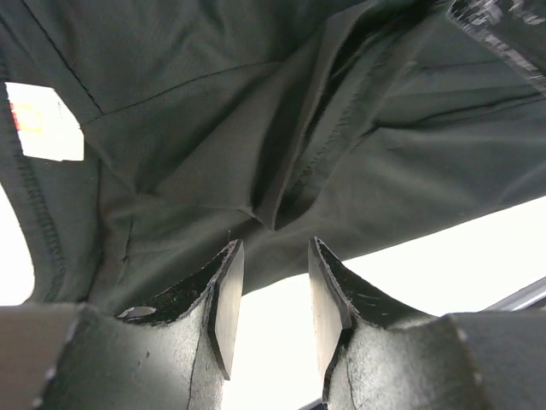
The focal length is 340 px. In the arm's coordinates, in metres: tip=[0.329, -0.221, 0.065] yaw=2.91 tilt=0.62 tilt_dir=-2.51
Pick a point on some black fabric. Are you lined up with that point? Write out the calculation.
Black fabric: at (271, 124)
Spot straight below the gripper: (243, 212)
Offset right in the image ≈ 0.017 m
Offset up in the image ≈ 0.046 m
Image right, in the arm's axes = (cos(yaw), sin(yaw)) = (cos(2.91), sin(2.91)) = (-0.973, 0.230)
Image up, in the arm's axes = (-sin(yaw), cos(yaw)) = (-0.230, -0.973)
Move = offset right × image right + offset up × image up = 0.017 × (-0.973, 0.230) + 0.046 × (-0.230, -0.973) = (-0.027, -0.041) m
Goal = tip + move = (0.329, -0.221) + (-0.027, -0.041) = (0.302, -0.262) m
Length of the move = √((-0.027)² + (-0.041)²) = 0.049 m
Lined up (within 0.02 m)? 0.049 ≥ 0.02, so no
